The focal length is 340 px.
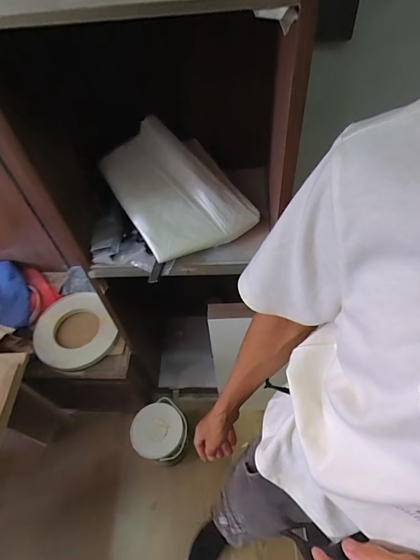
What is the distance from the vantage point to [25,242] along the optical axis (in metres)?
1.237

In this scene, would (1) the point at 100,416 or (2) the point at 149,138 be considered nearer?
(2) the point at 149,138

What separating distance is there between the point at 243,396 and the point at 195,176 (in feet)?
1.463

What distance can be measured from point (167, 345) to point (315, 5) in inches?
50.15

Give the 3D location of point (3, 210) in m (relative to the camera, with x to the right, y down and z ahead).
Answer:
(-0.697, -0.233, 1.155)

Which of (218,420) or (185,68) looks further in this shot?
(218,420)

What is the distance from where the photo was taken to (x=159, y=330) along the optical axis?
1.463 m

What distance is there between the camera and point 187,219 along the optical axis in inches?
27.84

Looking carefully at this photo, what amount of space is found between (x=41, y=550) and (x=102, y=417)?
45.3cm

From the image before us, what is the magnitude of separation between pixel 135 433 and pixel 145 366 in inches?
13.25

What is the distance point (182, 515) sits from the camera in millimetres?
1339

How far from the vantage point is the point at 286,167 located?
22.03 inches

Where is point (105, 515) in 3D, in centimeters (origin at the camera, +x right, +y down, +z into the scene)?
(-39.4, 88.4, 128.5)

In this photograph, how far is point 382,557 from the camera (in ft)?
1.078

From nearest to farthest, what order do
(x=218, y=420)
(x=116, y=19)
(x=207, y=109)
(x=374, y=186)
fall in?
(x=374, y=186), (x=116, y=19), (x=218, y=420), (x=207, y=109)

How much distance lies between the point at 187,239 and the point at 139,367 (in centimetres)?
85.2

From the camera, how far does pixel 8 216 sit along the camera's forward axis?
1177 millimetres

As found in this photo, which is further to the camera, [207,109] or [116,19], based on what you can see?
[207,109]

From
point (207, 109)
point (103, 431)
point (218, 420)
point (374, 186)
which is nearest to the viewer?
point (374, 186)

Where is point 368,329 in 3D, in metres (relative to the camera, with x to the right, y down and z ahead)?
(0.106, 0.033, 0.230)

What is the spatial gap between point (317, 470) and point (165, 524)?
1238 mm

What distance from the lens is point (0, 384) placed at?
0.922m

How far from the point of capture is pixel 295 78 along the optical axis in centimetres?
44.7
